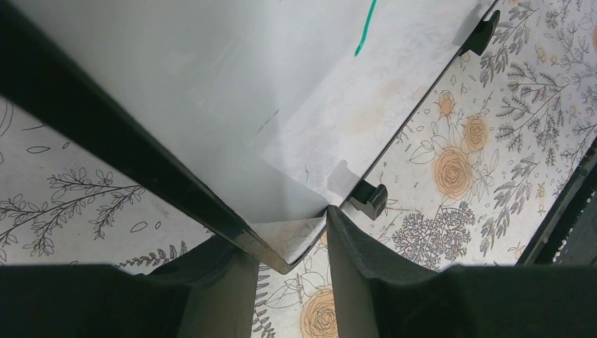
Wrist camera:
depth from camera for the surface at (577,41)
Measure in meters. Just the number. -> 0.304
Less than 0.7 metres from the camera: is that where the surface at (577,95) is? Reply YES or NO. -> YES
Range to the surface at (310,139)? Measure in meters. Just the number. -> 0.083
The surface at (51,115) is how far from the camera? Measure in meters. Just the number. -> 0.033
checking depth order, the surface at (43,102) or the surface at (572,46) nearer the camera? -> surface at (43,102)
